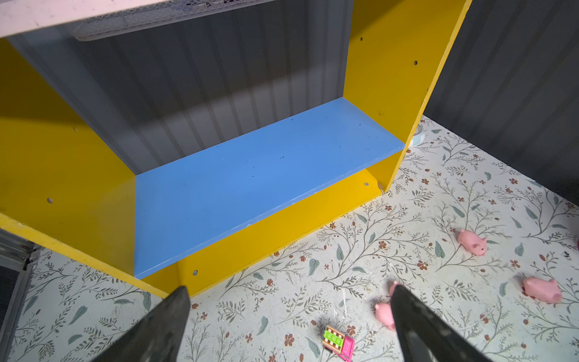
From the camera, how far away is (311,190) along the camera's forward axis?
34.5 cm

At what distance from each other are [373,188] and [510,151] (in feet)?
1.298

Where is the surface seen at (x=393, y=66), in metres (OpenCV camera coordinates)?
(0.179, -0.185, 0.352)

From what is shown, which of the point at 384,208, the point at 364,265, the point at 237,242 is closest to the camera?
the point at 364,265

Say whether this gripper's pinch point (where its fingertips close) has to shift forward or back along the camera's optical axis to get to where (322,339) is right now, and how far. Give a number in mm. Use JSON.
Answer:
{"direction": "forward", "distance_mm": 241}

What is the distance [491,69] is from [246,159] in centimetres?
64.4

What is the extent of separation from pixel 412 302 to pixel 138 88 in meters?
0.549

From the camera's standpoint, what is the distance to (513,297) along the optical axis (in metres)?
0.347

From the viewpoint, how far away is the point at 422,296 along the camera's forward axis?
35.9 cm

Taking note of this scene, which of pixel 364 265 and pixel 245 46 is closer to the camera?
pixel 364 265

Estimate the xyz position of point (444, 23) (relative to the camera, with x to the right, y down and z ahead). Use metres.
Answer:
(0.199, -0.190, 0.262)

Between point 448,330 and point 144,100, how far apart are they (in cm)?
56.5

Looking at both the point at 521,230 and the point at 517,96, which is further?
the point at 517,96

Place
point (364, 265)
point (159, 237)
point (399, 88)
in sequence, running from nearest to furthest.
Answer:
point (159, 237)
point (399, 88)
point (364, 265)

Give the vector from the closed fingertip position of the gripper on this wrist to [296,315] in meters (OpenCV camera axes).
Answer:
(0.012, 0.170, 0.265)

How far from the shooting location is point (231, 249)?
1.415 feet

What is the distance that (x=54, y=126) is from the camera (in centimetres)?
24.8

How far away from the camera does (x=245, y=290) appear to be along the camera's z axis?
390 mm

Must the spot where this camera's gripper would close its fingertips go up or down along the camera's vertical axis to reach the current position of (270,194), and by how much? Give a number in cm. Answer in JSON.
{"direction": "up", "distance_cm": 3.0}

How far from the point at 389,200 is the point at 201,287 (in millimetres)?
443

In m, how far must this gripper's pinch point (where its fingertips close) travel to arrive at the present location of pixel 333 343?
0.282

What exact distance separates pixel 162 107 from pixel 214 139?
0.474 feet

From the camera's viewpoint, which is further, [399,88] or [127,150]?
[127,150]

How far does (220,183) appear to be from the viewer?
0.367 meters

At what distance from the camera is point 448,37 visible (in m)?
0.263

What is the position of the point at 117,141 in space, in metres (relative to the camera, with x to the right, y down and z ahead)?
(-0.398, -0.084, 0.467)

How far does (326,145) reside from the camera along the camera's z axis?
1.331 ft
